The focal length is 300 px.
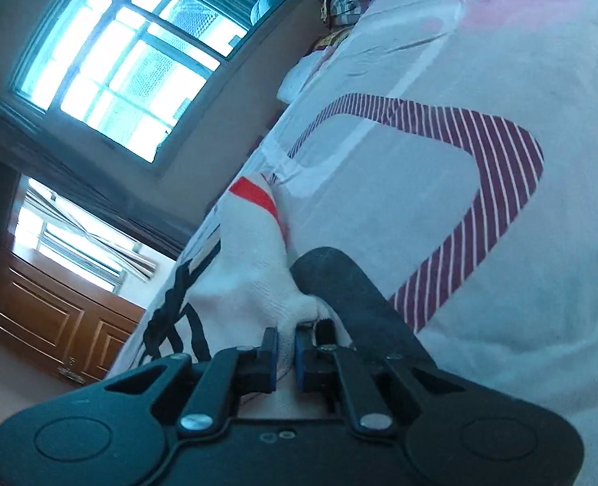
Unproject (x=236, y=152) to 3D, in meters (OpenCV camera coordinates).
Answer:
(-0.383, -0.563, 1.785)

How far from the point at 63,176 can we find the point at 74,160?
130 mm

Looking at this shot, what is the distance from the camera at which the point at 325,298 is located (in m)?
0.15

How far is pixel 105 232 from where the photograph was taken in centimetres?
318.9

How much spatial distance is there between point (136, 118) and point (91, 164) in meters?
0.41

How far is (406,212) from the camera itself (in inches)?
5.37

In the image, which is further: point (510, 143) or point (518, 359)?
point (510, 143)

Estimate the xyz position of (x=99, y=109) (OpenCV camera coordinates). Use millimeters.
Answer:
(-1292, -907, 1526)

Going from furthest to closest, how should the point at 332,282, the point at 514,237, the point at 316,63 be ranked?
the point at 316,63 > the point at 332,282 > the point at 514,237

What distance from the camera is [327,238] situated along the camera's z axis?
0.578 ft

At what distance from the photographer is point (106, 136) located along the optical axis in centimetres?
154.3

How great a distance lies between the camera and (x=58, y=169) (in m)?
1.36

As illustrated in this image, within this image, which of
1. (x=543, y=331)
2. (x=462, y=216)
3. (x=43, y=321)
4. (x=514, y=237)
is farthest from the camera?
(x=43, y=321)

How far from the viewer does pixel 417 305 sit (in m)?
0.11

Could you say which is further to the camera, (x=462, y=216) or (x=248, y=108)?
(x=248, y=108)

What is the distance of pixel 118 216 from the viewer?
1612 mm

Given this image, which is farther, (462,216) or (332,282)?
(332,282)

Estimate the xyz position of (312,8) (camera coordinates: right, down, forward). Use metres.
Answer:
(0.096, -1.477, 1.472)

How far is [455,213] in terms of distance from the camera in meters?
0.11

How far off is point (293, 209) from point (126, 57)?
79.23 inches

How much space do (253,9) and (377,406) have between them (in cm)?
267.3

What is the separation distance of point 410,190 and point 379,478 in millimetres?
127

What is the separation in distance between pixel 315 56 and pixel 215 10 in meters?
1.97
